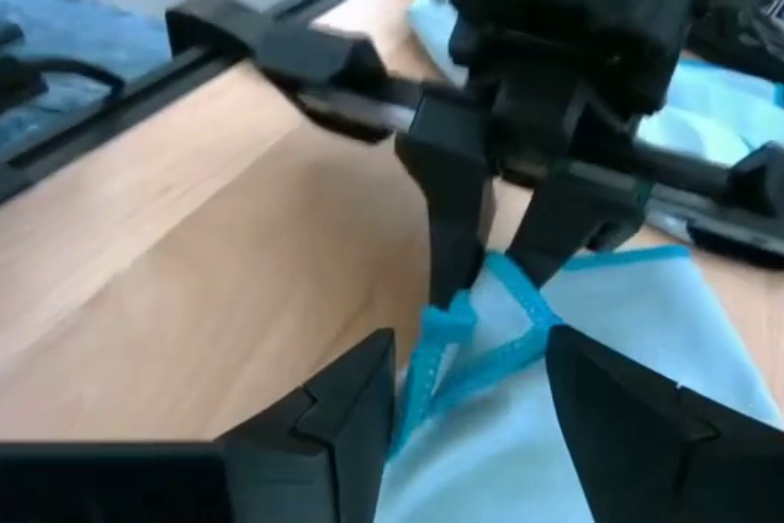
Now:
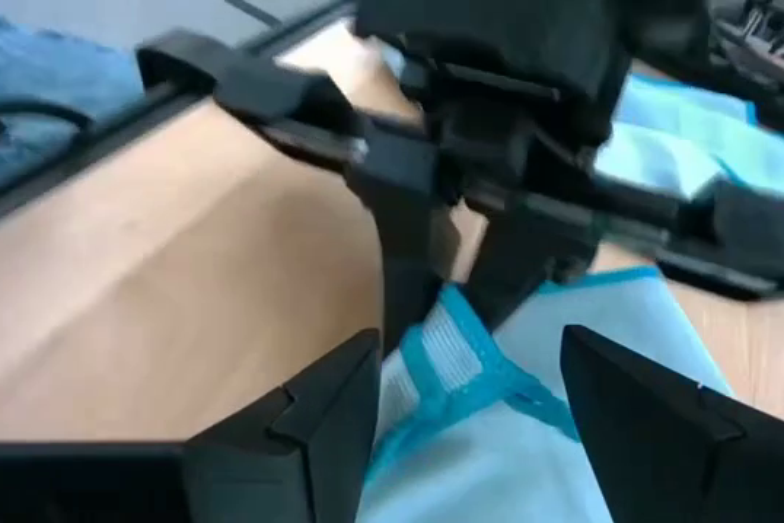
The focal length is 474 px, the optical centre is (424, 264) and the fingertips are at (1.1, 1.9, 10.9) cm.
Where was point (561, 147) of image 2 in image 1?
[612, 114]
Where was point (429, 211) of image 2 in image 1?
[481, 178]
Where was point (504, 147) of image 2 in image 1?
[562, 113]
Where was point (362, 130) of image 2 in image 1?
[402, 97]
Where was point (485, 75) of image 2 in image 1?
[536, 39]
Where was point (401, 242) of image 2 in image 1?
[449, 209]
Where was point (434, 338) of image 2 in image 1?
[482, 302]
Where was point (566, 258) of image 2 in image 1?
[614, 223]
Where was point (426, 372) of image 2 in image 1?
[464, 337]
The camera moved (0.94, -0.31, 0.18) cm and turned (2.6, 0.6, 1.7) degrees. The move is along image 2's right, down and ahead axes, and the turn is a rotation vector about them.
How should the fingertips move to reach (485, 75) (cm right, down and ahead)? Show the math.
Same point in image 1: (536, 39)
Lens distortion: small
Corrected for the turn = (536, 39) rotated by (-2.6, -0.6, -1.7) degrees = (522, 62)
Parallax in x = 522 − 485 = 37 px
Pixels from centre = 522 − 424 = 98 px
Depth = (focal length × move right − pixels from centre × move ahead) ÷ parallax = (474 × 0.94 − 98 × 0.18) ÷ 37 = (445.56 − 17.64) ÷ 37 = 427.92 ÷ 37 = 11.6 cm
Right of the camera = (x − centre x) × depth ÷ focal length = (485 − 424) × 11.6 ÷ 474 = 1.5 cm
Down from the camera = (y − centre y) × depth ÷ focal length = (75 − 264) × 11.6 ÷ 474 = -4.6 cm
From the fingertips = (right, down, depth) − fingertips = (1.5, -4.6, 11.6) − (1.1, 1.9, 10.9) = (0.4, -6.5, 0.7) cm
Would closing now pinch that exact spot? no
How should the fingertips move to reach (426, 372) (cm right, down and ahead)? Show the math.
Same point in image 1: (464, 337)
Lens distortion: small
Corrected for the turn = (464, 337) rotated by (-2.6, -0.6, -1.7) degrees = (462, 358)
Parallax in x = 462 − 426 = 36 px
Pixels from centre = 462 − 424 = 38 px
Depth = (focal length × move right − pixels from centre × move ahead) ÷ parallax = (474 × 0.94 − 38 × 0.18) ÷ 36 = (445.56 − 6.84) ÷ 36 = 438.72 ÷ 36 = 12.2 cm
Right of the camera = (x − centre x) × depth ÷ focal length = (426 − 424) × 12.2 ÷ 474 = 0.1 cm
Down from the camera = (y − centre y) × depth ÷ focal length = (372 − 264) × 12.2 ÷ 474 = 2.8 cm
From the fingertips = (right, down, depth) − fingertips = (0.1, 2.8, 12.2) − (1.1, 1.9, 10.9) = (-1.0, 0.9, 1.3) cm
Would closing now pinch that exact spot? maybe
